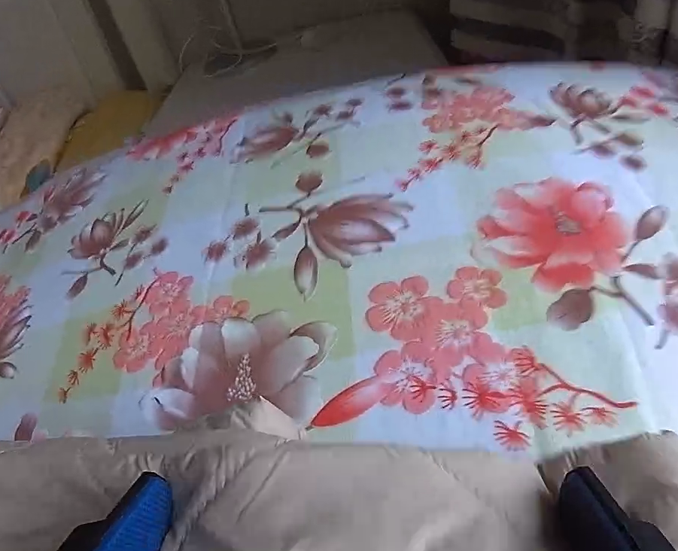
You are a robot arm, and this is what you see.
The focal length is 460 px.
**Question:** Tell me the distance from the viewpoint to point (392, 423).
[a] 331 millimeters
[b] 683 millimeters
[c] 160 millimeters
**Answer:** [c]

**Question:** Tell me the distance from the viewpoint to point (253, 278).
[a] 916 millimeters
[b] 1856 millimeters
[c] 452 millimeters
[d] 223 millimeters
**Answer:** [d]

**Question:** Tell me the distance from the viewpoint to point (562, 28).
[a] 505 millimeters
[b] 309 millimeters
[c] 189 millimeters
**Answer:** [a]

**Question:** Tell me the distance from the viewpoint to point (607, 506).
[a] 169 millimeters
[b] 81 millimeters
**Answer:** [b]

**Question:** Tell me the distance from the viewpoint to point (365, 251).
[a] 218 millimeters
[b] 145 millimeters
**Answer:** [a]

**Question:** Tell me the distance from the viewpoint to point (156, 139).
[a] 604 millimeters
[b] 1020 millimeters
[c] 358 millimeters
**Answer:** [c]

